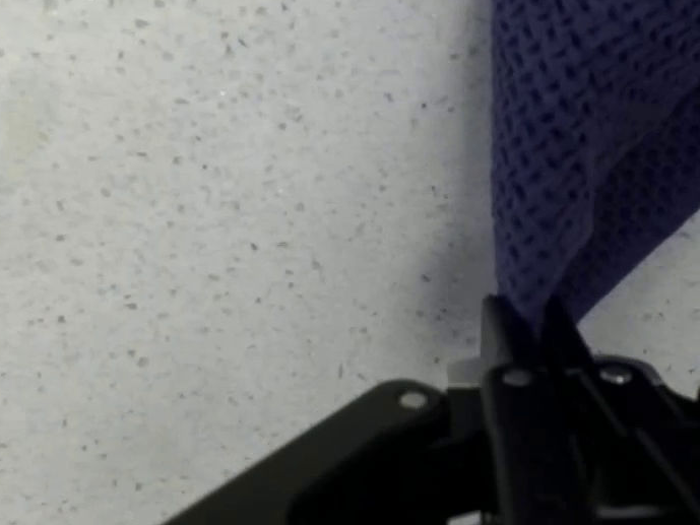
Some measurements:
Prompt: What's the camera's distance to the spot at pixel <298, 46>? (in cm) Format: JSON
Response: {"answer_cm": 19.1}

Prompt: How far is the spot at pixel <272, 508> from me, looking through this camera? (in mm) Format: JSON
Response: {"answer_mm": 94}

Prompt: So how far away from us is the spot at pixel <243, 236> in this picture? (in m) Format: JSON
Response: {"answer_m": 0.214}

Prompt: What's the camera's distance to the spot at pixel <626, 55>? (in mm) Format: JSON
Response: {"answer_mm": 161}

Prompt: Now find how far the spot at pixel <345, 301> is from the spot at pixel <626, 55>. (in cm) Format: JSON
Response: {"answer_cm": 10.5}

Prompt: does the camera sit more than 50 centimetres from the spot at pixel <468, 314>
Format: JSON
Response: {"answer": false}

